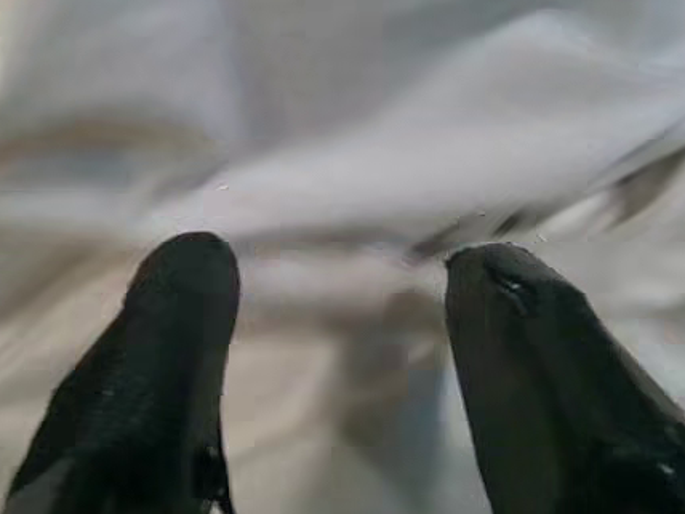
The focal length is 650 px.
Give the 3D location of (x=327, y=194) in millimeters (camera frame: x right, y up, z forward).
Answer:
(-3, 12, 125)

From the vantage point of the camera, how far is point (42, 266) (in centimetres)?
11.4

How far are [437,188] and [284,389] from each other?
49 mm

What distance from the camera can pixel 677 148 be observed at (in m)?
0.152

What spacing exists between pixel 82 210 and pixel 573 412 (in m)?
0.083

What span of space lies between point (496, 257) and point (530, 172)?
0.049 metres

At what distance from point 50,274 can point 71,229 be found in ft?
0.037

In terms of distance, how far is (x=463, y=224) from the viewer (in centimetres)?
13.7

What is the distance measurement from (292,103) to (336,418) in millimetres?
59

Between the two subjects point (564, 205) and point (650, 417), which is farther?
point (564, 205)

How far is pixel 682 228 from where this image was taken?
0.151m

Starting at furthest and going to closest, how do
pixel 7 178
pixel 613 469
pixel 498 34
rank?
pixel 498 34 → pixel 7 178 → pixel 613 469

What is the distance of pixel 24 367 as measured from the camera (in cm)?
11.8

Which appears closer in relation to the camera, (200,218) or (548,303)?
(548,303)

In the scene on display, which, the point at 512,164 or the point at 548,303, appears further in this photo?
the point at 512,164

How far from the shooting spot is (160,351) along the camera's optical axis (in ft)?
0.230

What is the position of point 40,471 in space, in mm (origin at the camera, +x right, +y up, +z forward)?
(-28, -20, 59)

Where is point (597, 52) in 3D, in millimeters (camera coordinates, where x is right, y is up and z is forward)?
(54, 44, 141)

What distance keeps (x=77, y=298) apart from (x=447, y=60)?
0.084m

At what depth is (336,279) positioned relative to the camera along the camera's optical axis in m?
0.123

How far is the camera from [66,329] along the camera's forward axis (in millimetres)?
116

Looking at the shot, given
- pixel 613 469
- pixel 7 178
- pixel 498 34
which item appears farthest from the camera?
pixel 498 34

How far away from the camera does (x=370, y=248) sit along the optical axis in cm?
12.6
